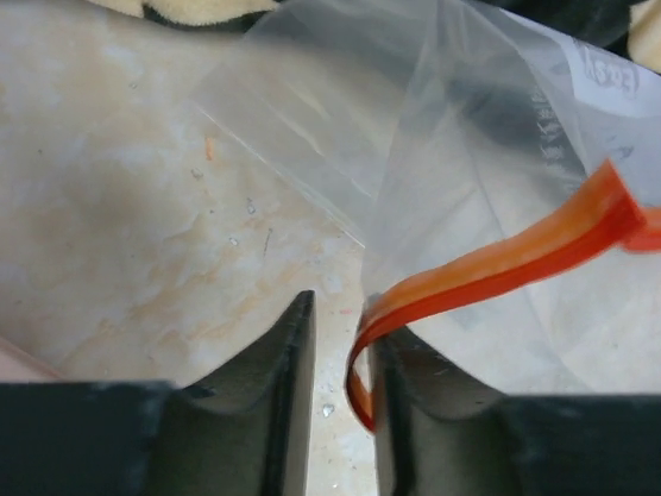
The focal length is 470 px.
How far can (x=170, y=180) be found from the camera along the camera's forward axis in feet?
0.918

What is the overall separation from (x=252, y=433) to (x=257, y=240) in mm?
256

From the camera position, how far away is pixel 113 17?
0.270 metres

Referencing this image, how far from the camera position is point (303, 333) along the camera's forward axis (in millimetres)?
110

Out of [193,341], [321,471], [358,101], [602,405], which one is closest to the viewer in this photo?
[602,405]

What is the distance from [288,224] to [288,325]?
199 mm

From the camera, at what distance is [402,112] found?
339 millimetres

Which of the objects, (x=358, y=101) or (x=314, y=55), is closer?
(x=314, y=55)

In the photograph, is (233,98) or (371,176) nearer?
(233,98)

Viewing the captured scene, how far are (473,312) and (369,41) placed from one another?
22.5 cm

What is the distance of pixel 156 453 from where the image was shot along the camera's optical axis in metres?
0.033

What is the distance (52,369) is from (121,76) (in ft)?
0.551

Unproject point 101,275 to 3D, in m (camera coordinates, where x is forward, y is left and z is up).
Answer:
(0.260, 0.128, -0.015)

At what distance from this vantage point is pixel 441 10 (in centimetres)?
25.5

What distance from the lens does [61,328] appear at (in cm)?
25.0

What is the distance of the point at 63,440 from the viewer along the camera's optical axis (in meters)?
0.032

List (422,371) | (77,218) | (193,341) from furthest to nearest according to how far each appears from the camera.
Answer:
(193,341) > (77,218) > (422,371)

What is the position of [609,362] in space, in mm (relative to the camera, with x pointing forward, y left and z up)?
(445, -272, -111)

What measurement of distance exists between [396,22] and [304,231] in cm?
14.1

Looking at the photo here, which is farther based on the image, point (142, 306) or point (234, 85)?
point (234, 85)

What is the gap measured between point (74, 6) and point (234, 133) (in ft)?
0.364

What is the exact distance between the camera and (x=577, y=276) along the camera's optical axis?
435mm

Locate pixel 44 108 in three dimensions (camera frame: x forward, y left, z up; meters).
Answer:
(0.253, 0.156, 0.076)
